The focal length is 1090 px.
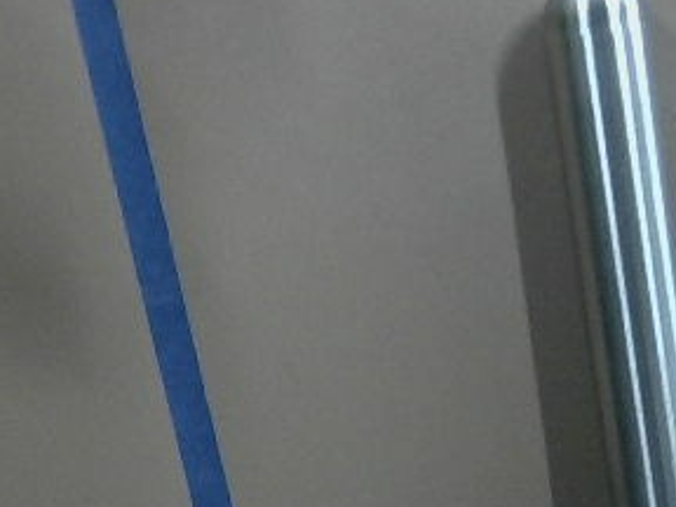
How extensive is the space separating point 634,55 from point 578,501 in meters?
0.116

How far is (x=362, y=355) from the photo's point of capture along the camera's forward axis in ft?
0.899

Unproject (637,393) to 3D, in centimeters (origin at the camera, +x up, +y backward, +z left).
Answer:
(-3.3, -25.7, -7.2)

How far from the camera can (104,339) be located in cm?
27.4

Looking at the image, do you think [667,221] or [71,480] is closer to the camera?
[667,221]

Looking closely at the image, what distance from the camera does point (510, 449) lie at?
0.913 feet

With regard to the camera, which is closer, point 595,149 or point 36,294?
point 595,149

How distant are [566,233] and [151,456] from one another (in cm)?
11.8

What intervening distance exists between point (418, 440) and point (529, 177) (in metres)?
0.072

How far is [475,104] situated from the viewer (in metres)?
0.264

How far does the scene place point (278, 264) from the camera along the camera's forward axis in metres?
0.270

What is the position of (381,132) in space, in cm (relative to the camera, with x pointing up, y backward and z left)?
(2.9, -26.5, -1.1)

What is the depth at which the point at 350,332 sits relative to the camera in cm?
27.3

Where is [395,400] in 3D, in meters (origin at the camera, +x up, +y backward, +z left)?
(-0.037, -0.276, -0.015)

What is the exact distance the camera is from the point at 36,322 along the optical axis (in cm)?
27.3

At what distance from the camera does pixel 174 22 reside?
0.261m

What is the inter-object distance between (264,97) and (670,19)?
0.100 metres

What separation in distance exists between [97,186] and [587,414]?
13.5 cm

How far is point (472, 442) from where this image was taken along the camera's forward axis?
0.911ft

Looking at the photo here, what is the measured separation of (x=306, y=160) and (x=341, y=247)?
23mm
